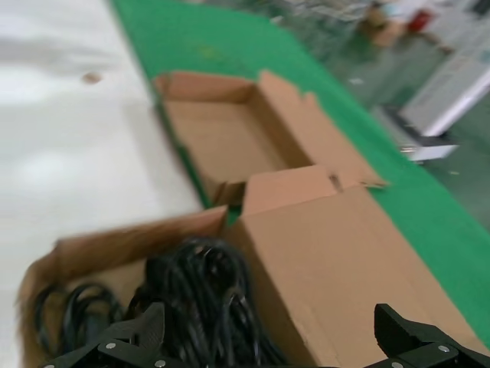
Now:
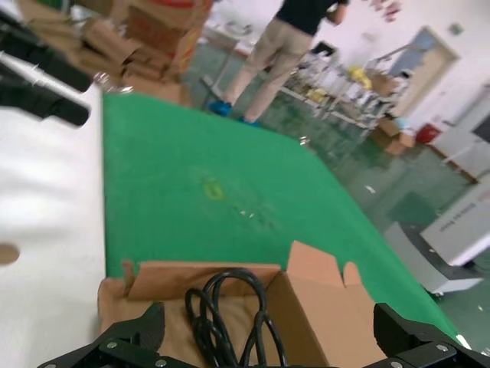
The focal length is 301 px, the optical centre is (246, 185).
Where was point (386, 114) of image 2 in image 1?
[373, 2]
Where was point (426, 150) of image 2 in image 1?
[418, 39]
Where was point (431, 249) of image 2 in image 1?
[408, 124]
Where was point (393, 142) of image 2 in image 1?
[381, 32]
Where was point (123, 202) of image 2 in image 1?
[146, 58]
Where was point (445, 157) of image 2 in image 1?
[438, 43]
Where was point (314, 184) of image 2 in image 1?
[284, 51]
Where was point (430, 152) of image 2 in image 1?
[422, 41]
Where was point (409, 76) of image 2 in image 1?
out of view
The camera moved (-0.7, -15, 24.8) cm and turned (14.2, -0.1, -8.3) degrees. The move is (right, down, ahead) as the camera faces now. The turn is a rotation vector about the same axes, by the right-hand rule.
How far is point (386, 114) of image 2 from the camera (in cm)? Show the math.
Match in image 1: (373, 2)
Lens distortion: small
Without the rotation = (373, 2) rotated by (-14.2, 0.1, 8.3) degrees = (378, 110)
Shift in x = 378 − 386 = -8 px, too small to triangulate
Estimated depth ≈ 519.4 cm
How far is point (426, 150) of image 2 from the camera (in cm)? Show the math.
Match in image 1: (418, 39)
Lens distortion: small
Without the rotation = (418, 39) rotated by (-14.2, 0.1, 8.3) degrees = (419, 146)
Shift in x = 419 − 426 = -7 px, too small to triangulate
Estimated depth ≈ 621.2 cm
